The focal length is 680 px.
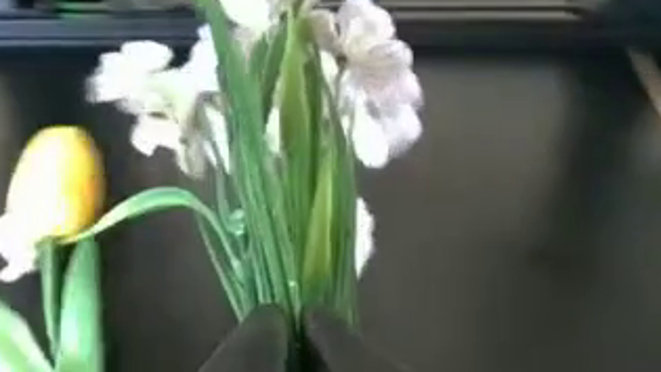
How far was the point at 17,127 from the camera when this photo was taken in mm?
337

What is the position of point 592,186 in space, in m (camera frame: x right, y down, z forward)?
(0.114, 0.001, 0.321)

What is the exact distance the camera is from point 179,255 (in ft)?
0.912

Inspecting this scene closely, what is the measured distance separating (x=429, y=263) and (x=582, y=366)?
0.067m

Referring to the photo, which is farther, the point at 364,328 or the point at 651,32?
the point at 651,32

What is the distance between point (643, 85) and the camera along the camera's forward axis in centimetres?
37.8

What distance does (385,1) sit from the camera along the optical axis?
0.398 m

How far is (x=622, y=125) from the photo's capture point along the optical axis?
0.354 m

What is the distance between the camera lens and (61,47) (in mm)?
391

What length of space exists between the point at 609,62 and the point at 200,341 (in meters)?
0.274

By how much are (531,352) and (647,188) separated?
111 mm

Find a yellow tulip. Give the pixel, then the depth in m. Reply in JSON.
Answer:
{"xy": [57, 186], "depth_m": 0.262}

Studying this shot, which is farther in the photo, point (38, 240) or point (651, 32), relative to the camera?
point (651, 32)

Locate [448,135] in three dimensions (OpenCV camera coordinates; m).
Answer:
(0.055, -0.024, 0.342)

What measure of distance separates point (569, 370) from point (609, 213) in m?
0.086

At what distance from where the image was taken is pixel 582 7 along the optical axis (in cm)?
39.7

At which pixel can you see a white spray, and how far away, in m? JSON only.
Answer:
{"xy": [282, 114], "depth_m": 0.122}

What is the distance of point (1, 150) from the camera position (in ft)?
1.057
